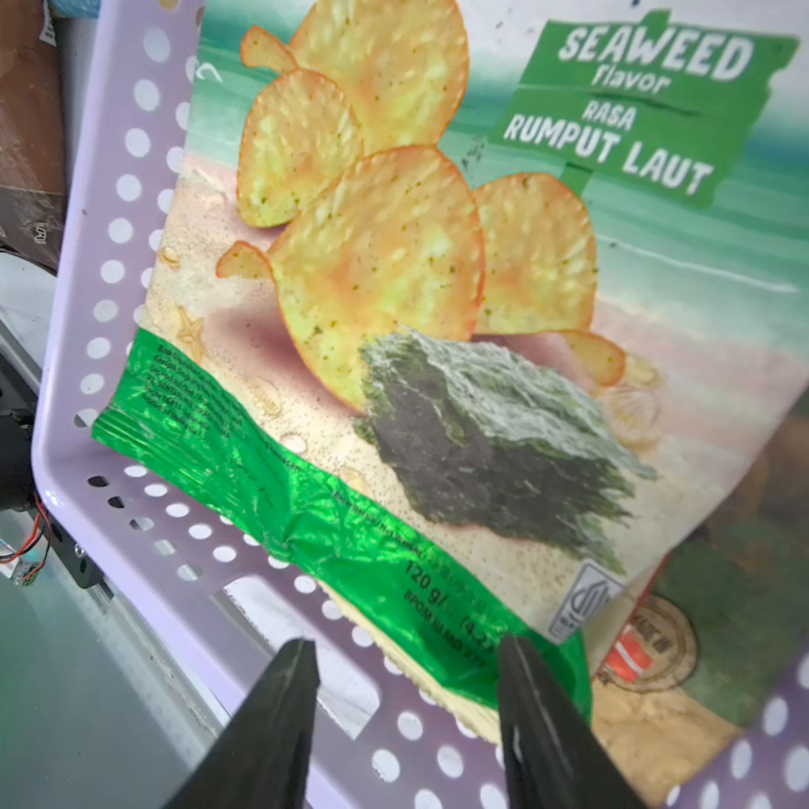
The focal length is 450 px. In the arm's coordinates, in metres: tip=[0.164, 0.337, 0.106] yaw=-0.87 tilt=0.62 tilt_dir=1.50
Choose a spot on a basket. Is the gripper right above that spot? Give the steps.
Basket: pixel (111, 243)
Going straight down, the gripper lands at: (453, 609)
Gap right in the image ≈ -0.144 m
Gap up in the image ≈ 0.105 m
Image right, in the arm's axes = (cos(yaw), sin(yaw)) = (cos(-0.87), sin(-0.87)) = (0.645, -0.764)
Image up, in the arm's axes = (-sin(yaw), cos(yaw)) = (0.764, 0.645)
Move = gap right * image right + gap up * image up = -0.144 * (0.645, -0.764) + 0.105 * (0.764, 0.645) = (-0.013, 0.178) m
Goal = tip + move = (0.164, 0.337) + (-0.013, 0.178) = (0.151, 0.515) m
Distance to move = sqrt((-0.013)^2 + 0.178^2) = 0.178 m
Lined up (within 0.02 m)? 0.178 >= 0.02, so no
